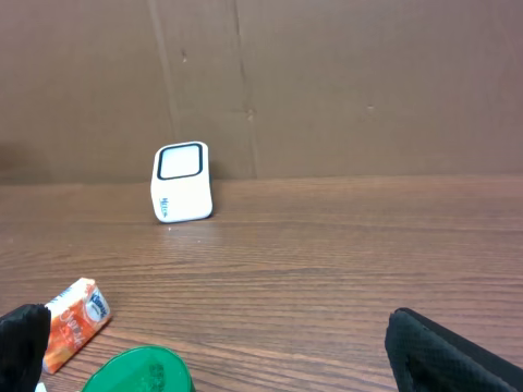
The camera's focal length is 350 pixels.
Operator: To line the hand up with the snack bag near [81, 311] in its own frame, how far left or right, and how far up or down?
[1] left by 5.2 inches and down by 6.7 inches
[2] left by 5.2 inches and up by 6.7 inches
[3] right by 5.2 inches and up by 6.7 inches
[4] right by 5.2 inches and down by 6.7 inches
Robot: 1
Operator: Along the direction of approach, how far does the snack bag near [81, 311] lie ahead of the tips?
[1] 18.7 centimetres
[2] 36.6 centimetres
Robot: 1
